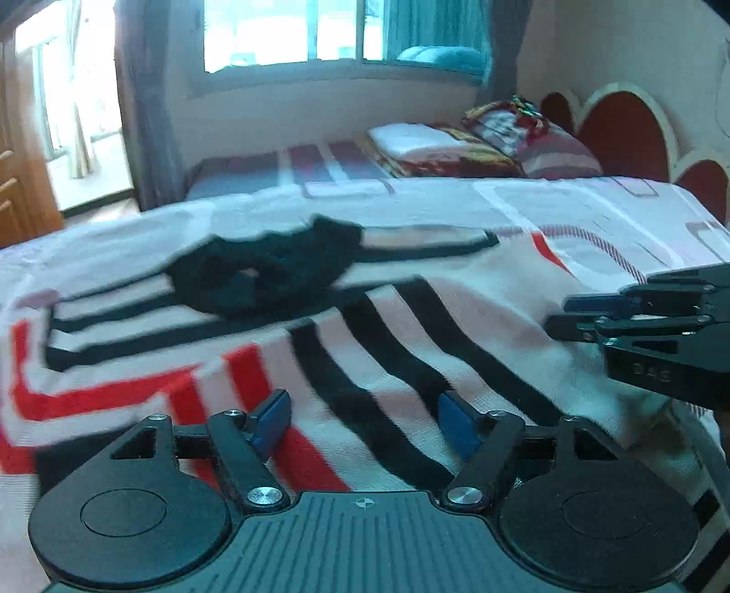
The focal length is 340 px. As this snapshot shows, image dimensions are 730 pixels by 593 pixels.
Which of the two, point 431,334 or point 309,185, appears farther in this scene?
point 309,185

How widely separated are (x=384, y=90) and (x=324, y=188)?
5.342 ft

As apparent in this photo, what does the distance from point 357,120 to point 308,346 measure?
182.6cm

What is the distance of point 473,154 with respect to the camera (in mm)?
1191

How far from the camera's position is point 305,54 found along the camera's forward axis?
142.7 cm

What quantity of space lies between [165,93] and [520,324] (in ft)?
6.128

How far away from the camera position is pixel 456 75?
5.187 feet

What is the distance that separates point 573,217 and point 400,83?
1.671m

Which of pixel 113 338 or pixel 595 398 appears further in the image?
pixel 113 338

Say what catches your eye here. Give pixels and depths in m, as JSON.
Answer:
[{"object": "pale patterned sheet", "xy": [593, 205], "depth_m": 0.413}, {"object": "red heart-shaped headboard", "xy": [625, 132], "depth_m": 1.144}]

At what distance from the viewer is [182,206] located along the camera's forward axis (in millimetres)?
341

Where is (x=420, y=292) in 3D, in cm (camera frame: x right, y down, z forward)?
(3.4, -1.5, 21.0)

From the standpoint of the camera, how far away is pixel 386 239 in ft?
0.911

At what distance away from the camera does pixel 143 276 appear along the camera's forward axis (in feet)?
0.774

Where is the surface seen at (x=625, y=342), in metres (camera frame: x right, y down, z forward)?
(0.126, 0.012, 0.131)

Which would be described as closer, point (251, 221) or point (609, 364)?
point (609, 364)

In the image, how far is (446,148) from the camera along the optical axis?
116.3 centimetres

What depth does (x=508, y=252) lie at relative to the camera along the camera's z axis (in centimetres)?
24.9
